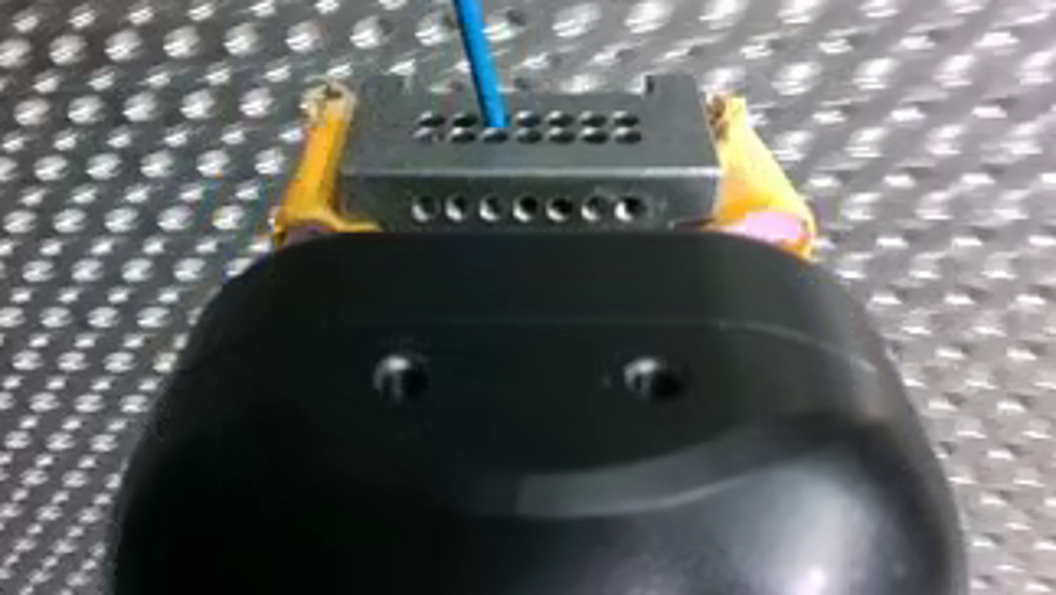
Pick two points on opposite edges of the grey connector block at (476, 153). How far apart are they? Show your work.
True span ≈ 4.3 cm
Opposite edges: (344, 155), (713, 151)
Span in pixels = √((713 − 344)² + (155 − 151)²) = 369 px
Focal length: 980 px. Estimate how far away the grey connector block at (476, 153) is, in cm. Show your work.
Distance = focal length × true span / span in pixels = 980 × 4.3 / 369 = 11.4 cm
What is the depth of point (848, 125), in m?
0.273
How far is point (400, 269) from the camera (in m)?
0.081
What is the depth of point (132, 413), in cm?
38.4
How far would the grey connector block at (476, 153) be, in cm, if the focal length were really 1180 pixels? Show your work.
Distance = focal length × true span / span in pixels = 1180 × 4.3 / 369 = 13.8 cm
